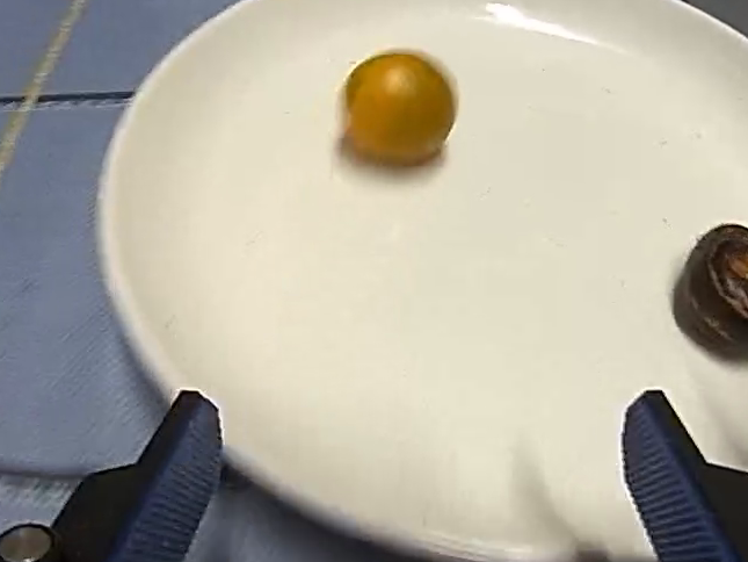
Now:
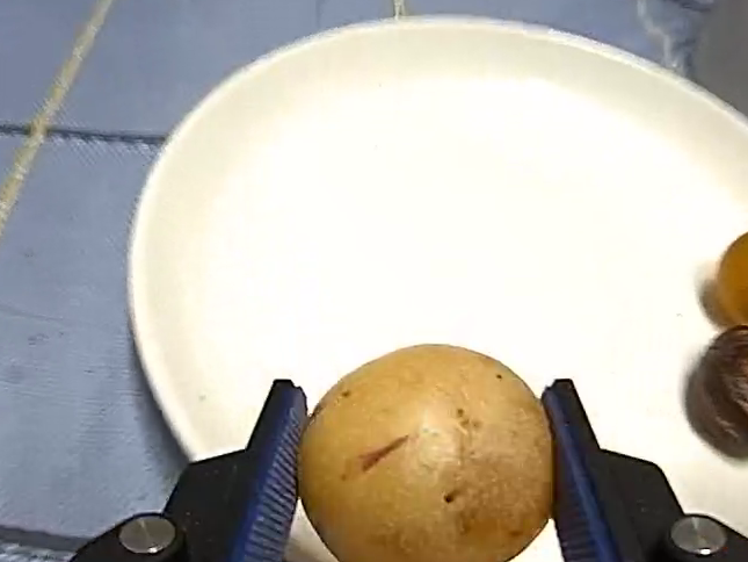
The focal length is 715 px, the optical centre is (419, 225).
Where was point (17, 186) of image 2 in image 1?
[9, 152]
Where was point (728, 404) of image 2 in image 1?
[716, 301]
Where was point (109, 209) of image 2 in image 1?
[95, 163]
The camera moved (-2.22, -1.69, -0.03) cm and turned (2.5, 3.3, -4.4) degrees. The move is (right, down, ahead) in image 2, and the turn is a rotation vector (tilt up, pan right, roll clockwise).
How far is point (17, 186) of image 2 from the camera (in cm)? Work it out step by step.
Match in image 1: (9, 152)
Lens distortion: too large to triangulate
Estimated depth ≈ 24.4 cm
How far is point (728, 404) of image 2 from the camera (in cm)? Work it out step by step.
Match in image 1: (716, 301)
Lens distortion: too large to triangulate
Estimated depth ≈ 19.8 cm
